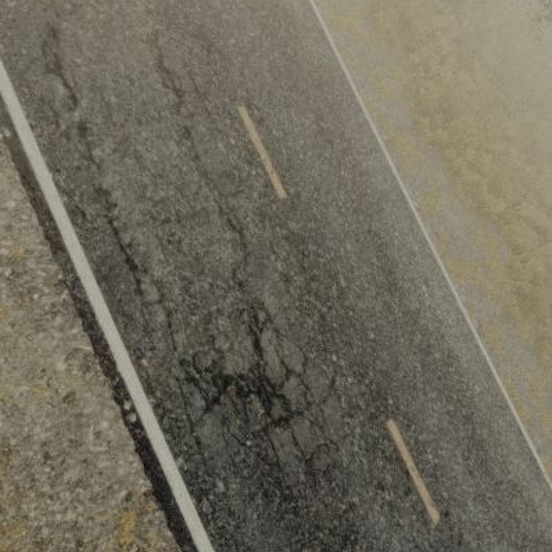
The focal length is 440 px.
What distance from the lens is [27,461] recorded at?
178 inches

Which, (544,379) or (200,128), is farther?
(544,379)

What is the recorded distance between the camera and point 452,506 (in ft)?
25.9

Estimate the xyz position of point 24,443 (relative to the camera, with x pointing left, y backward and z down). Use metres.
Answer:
(2.77, -4.55, 1.84)

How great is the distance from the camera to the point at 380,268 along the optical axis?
868 centimetres

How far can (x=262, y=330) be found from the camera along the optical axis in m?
6.61

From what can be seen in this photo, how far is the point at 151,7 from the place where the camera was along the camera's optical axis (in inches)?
281

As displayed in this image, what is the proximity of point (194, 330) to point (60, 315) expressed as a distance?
1751mm

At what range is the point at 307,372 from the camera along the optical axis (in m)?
6.87

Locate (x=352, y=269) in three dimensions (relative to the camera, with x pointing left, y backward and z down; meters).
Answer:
(-1.32, -8.18, -0.11)

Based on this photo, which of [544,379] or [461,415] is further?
[544,379]

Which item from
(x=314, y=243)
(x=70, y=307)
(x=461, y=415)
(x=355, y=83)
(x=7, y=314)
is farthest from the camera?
(x=355, y=83)

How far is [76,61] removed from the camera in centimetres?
605

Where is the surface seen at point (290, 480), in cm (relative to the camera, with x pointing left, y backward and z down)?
(-17, -619, 282)

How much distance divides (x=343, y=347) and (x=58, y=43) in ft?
20.6

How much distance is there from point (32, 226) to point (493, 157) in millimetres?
12463

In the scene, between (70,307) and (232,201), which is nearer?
(70,307)

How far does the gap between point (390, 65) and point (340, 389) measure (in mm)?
8679

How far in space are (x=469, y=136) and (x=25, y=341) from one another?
1127cm

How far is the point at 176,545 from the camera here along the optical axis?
205 inches

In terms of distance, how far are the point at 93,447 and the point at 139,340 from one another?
135cm

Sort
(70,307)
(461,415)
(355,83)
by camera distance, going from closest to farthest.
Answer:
(70,307)
(461,415)
(355,83)

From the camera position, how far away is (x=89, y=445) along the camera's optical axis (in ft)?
16.2
